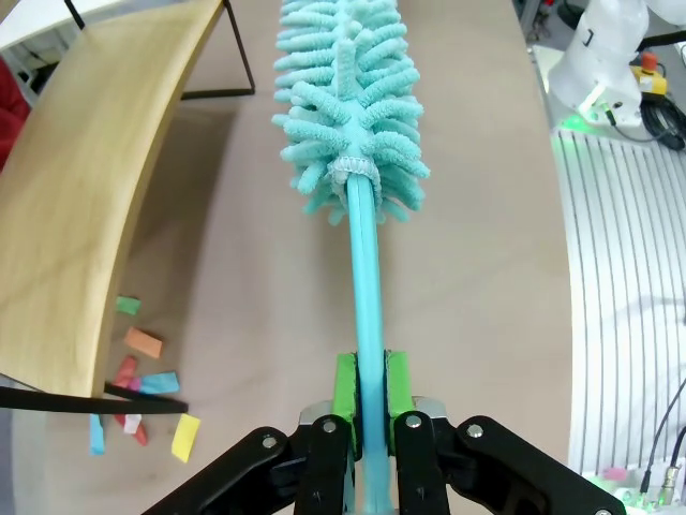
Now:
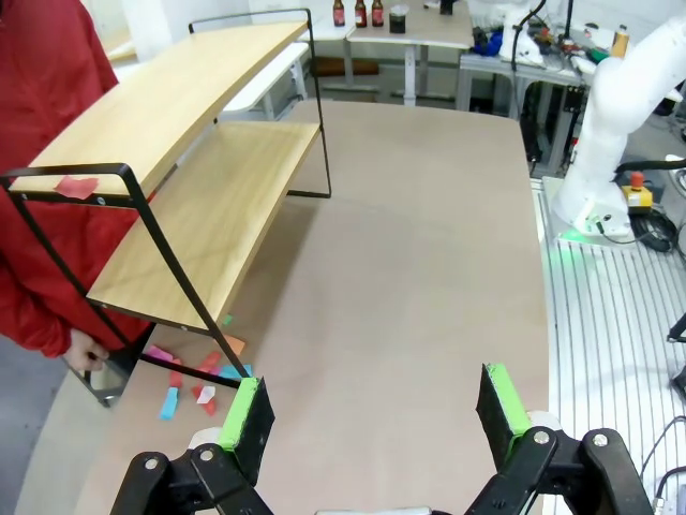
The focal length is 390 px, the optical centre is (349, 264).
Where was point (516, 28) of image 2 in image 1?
out of view
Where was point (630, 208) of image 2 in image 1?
[642, 95]
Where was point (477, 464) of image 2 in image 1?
hidden
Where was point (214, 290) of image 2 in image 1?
[79, 336]
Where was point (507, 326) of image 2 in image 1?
[519, 279]
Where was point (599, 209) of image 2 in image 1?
[609, 95]
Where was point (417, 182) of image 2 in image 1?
hidden
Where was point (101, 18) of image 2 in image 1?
out of view
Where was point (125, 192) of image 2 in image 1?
out of view
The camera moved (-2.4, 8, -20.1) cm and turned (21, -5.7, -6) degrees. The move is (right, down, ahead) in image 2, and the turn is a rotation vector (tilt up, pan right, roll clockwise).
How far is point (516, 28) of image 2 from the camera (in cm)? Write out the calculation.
Match in image 1: out of view, so can't triangulate
Estimated depth ≈ 153.7 cm
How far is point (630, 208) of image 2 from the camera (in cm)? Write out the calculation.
Match in image 1: (642, 95)
Lens distortion: too large to triangulate
Estimated depth ≈ 83.3 cm
